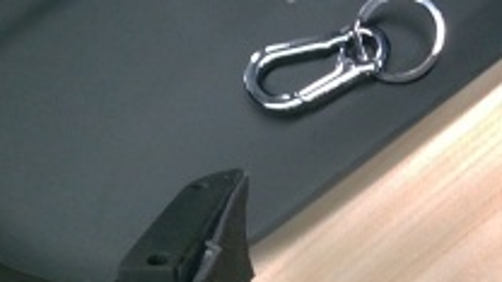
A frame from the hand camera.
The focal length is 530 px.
Length of the straight line joining the black oval tray at (49, 66) and the spot at pixel (379, 37) (cm)? 10.8
What's the distance from my viewpoint to the spot at pixel (394, 131) (cm)? 17.1
Checking: how far is the black oval tray at (49, 66) from my camera right now (cm)? 18.4
